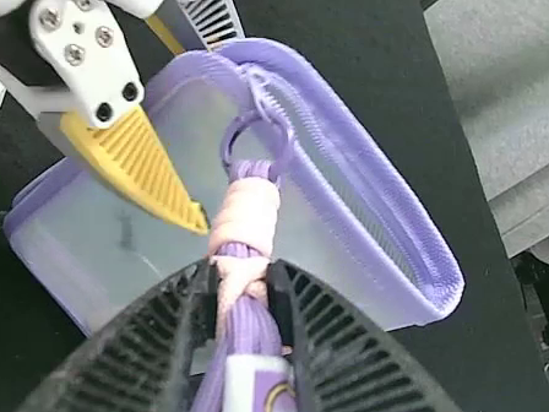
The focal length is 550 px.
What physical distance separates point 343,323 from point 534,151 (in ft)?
2.101

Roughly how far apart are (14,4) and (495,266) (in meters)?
0.471

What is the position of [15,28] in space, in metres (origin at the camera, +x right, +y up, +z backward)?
(-0.076, 0.052, -0.162)

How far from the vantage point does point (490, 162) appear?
2.296 ft

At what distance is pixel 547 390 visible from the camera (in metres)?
0.504

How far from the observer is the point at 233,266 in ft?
0.436

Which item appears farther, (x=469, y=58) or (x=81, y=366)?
(x=469, y=58)

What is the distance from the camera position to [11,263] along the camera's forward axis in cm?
30.7

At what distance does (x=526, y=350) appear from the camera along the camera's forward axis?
50.9 cm

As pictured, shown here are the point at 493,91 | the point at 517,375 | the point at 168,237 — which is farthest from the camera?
the point at 493,91

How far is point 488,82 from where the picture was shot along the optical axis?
67.5 centimetres

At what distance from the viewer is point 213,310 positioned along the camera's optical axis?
0.404ft

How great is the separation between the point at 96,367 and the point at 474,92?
67.8 cm

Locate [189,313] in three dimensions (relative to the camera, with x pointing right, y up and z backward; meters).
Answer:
(-0.017, -0.021, -0.112)

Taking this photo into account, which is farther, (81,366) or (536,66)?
(536,66)

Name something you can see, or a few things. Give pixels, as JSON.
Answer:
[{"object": "pull cord", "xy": [243, 220]}]

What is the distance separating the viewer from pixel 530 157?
0.672m
